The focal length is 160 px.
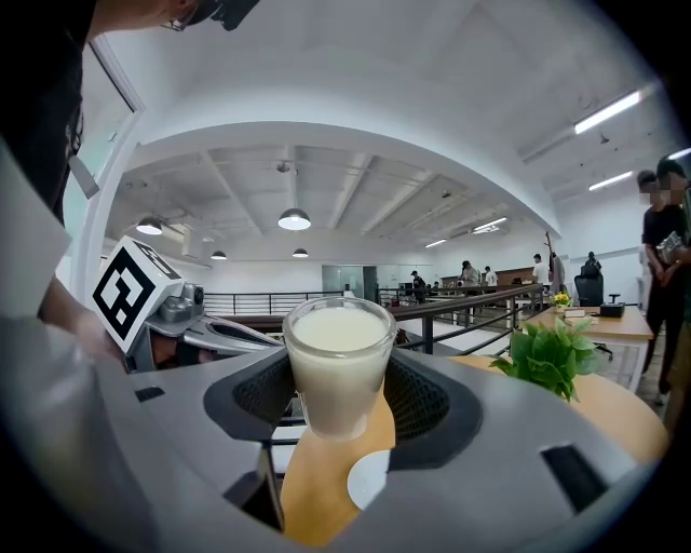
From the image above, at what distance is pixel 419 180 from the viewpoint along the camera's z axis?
304.0cm

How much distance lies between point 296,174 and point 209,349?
349.5 centimetres

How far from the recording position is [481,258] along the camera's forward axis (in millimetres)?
4609

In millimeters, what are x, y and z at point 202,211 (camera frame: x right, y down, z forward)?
(-4007, -1755, 3599)

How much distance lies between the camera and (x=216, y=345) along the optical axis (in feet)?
0.335

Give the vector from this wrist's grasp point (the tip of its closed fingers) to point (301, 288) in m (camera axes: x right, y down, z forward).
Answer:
(-1.582, 0.539, 5.880)

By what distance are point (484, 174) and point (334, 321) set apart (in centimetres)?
210.3

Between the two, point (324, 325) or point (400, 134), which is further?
point (400, 134)

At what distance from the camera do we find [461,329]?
99.8cm

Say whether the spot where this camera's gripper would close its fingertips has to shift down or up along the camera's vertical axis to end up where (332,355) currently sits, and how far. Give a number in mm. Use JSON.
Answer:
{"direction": "up", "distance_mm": 21}

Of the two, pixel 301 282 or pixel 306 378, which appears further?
pixel 301 282

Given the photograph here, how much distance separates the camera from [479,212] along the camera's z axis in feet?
13.027

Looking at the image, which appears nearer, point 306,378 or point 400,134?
point 306,378

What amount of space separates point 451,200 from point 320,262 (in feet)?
15.635

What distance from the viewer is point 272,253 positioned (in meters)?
5.772

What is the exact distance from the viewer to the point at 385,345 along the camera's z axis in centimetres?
6.7

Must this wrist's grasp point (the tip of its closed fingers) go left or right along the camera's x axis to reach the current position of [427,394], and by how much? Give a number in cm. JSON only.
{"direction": "right", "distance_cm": 3.9}

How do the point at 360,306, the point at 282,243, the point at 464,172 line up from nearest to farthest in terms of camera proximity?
the point at 360,306
the point at 464,172
the point at 282,243

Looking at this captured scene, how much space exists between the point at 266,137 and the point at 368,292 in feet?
18.822

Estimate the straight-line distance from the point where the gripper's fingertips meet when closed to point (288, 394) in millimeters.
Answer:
41

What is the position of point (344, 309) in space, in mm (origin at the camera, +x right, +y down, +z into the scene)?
(0, 20, 89)

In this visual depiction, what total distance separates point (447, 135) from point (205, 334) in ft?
6.704

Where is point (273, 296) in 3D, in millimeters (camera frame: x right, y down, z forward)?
(-2644, 878, 5817)

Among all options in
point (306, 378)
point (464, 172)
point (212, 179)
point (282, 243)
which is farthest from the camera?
point (282, 243)

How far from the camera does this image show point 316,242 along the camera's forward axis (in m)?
6.048

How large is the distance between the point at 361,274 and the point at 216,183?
17.463ft

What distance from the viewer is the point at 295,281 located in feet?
19.553
